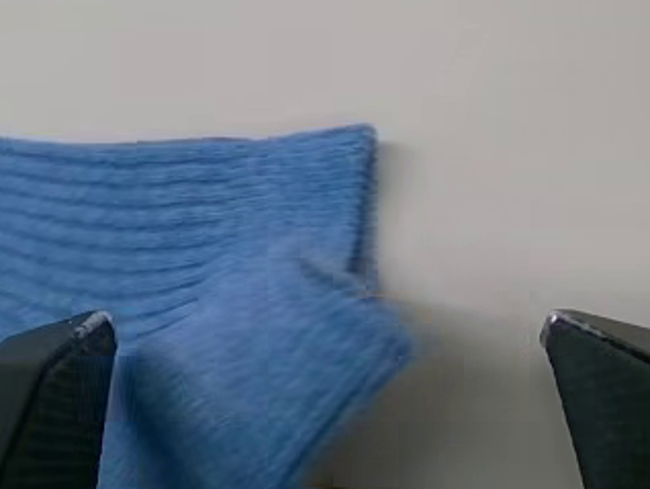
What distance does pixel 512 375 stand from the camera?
0.106m

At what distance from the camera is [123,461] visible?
0.329 feet

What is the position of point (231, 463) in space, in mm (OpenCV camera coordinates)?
(-11, 25, 91)

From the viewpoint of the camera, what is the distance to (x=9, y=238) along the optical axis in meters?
0.127

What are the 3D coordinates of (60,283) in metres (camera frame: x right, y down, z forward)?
(-0.041, 0.006, 0.121)

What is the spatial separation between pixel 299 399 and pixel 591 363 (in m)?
0.033

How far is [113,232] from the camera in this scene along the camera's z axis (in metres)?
0.122

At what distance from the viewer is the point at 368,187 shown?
0.122m

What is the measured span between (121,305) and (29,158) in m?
0.036

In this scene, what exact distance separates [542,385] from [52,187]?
0.082 metres

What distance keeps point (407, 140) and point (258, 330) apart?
4.7 centimetres

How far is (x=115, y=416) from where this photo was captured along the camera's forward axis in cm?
10.4

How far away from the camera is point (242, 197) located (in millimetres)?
120

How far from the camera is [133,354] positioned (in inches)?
4.21

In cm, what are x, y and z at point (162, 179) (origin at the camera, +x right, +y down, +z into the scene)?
(-2.5, -1.0, 12.4)

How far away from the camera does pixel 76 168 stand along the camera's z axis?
12.9cm

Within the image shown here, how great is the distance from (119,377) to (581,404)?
0.059 metres
